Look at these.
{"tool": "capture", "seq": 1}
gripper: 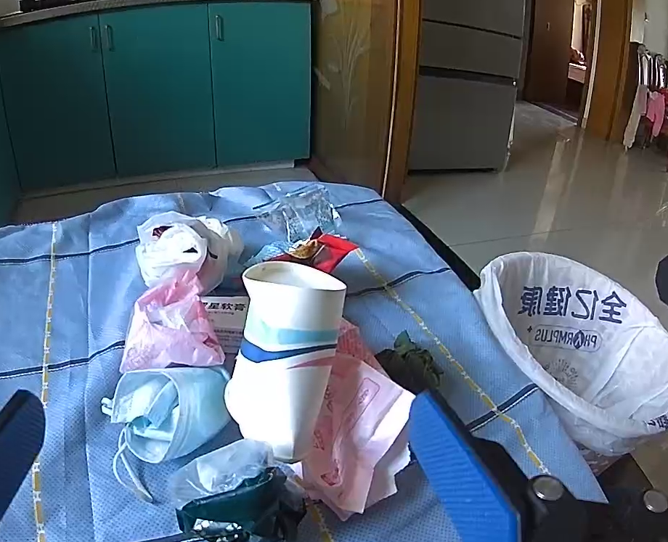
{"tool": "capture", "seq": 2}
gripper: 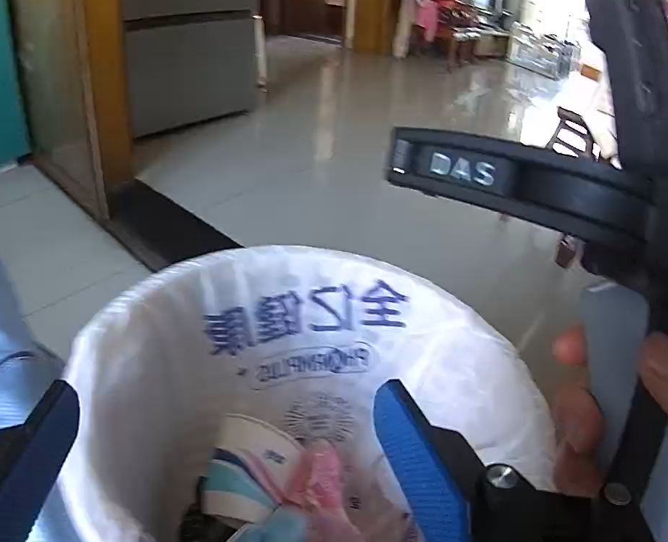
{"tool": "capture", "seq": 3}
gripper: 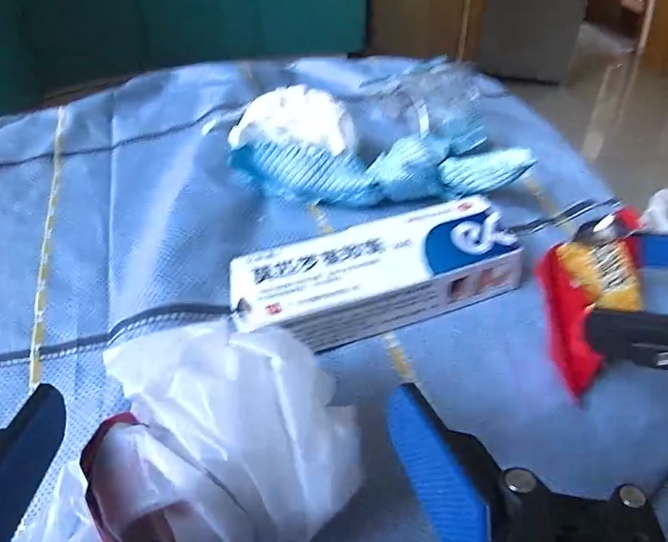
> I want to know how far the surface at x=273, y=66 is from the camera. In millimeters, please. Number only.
368
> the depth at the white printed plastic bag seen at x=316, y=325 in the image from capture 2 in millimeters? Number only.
358
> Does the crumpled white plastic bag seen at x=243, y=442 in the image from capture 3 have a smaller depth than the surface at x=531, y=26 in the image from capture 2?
Yes.
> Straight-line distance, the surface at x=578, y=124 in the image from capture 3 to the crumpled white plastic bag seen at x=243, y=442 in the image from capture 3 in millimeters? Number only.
1995
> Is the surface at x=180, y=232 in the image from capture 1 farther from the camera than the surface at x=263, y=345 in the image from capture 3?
Yes.
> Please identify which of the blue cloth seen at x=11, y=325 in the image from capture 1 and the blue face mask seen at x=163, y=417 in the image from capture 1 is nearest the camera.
blue face mask
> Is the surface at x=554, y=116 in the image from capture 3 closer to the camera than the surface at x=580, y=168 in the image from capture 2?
No.
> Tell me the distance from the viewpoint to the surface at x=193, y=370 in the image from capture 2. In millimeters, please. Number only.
315
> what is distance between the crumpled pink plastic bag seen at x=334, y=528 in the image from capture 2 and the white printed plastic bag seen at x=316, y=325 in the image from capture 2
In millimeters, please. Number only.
161
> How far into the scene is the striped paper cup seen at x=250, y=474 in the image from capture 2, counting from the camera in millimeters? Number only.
319
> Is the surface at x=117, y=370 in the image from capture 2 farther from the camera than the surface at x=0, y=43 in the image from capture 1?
No.
